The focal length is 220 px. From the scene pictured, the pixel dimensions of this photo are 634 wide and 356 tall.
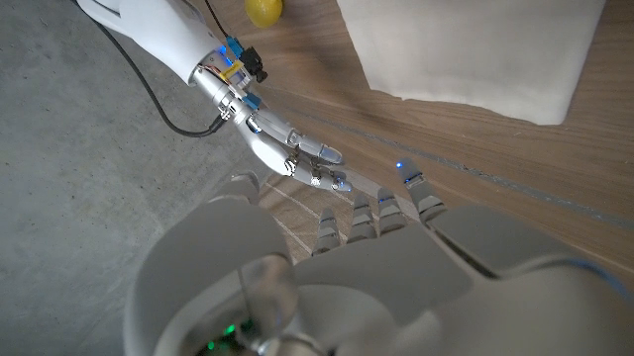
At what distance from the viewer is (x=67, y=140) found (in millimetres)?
777

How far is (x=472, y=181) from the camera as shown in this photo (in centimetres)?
39.7

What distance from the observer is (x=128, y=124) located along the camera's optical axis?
857 millimetres

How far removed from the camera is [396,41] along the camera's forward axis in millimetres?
287

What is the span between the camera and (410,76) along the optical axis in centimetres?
31.4

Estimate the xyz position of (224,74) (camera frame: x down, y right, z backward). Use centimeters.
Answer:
(-14.3, -12.4, -31.2)

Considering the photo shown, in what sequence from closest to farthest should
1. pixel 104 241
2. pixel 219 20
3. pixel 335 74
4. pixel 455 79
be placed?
pixel 455 79, pixel 335 74, pixel 219 20, pixel 104 241

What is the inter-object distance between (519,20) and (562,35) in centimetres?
3.1

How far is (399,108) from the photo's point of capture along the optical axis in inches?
15.21

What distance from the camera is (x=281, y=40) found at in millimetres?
499

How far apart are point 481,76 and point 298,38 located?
1.106 feet

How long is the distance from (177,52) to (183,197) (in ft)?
2.934

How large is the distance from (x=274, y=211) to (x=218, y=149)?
396 mm

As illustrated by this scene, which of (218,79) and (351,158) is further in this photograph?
(351,158)

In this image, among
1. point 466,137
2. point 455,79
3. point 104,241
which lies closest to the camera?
point 455,79

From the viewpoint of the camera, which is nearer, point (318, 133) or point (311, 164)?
point (311, 164)

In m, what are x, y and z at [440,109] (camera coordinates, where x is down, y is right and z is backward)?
(-0.101, 0.188, -0.323)

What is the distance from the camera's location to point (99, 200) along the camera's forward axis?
0.872 metres

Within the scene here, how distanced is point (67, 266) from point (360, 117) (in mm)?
1224

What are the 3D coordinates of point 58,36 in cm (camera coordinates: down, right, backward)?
(-43.0, -80.0, -69.8)

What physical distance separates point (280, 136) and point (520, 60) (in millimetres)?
267

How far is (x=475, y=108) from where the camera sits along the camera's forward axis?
280 mm

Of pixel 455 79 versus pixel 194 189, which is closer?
pixel 455 79
